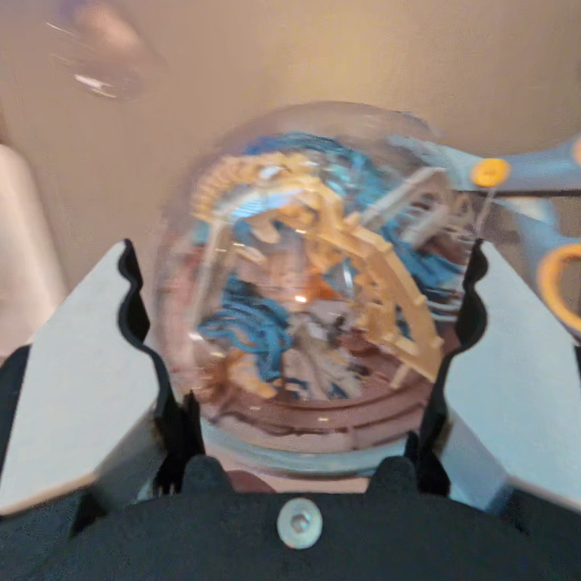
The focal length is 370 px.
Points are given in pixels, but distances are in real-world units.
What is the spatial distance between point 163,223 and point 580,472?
0.297 m

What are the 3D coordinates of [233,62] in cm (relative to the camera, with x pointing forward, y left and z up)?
(27.4, 4.4, 17.8)

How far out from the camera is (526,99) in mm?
243

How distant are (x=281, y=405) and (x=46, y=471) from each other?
101 millimetres

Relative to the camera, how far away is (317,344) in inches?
5.84

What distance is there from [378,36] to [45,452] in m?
0.297

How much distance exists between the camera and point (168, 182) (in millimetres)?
322

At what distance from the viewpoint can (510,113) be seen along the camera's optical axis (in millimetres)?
249

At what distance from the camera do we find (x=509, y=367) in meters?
0.076

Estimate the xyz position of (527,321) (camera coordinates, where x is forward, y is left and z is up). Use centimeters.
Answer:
(8.7, -5.8, -0.7)

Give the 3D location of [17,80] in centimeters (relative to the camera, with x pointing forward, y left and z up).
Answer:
(31.5, 23.6, 18.4)

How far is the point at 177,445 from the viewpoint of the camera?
0.131 meters

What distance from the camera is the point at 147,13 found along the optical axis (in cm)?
27.4

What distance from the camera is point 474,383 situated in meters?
0.073

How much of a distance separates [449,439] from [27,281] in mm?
441

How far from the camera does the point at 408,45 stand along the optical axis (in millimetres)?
246

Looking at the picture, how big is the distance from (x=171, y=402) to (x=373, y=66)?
27.1cm
